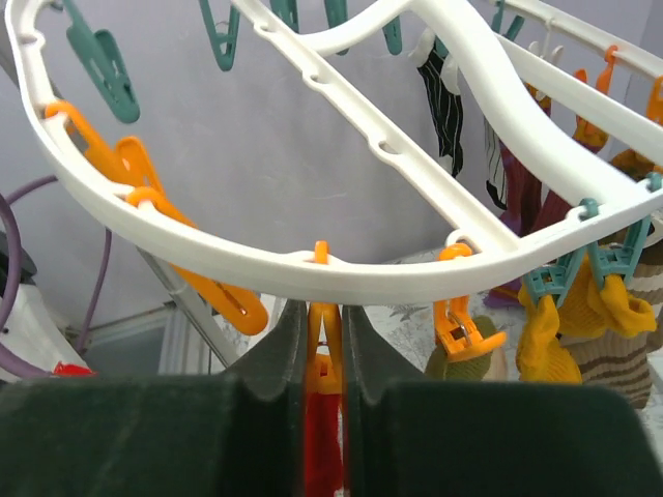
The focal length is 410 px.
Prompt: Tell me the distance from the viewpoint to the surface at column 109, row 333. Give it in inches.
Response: 30

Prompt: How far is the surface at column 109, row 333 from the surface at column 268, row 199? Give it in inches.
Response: 16

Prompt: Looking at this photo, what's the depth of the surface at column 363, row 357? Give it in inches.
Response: 3

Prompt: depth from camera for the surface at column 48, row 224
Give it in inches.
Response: 24

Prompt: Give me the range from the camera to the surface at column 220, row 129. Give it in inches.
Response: 21

